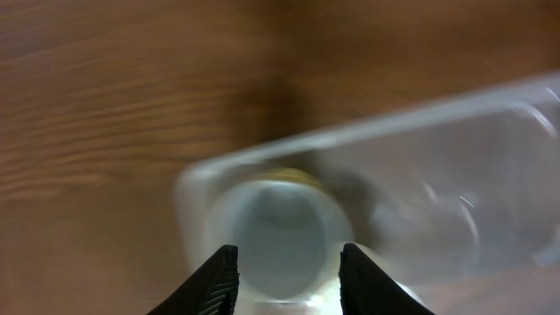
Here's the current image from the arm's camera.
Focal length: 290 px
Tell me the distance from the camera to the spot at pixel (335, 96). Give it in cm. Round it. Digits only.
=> 26
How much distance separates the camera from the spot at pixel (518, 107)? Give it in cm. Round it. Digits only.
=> 25
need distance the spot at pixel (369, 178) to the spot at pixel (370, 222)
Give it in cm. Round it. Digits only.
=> 4
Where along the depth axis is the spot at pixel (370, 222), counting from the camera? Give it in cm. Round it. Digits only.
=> 27
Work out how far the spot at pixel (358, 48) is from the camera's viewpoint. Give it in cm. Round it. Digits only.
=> 26
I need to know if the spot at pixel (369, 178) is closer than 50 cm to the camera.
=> Yes.
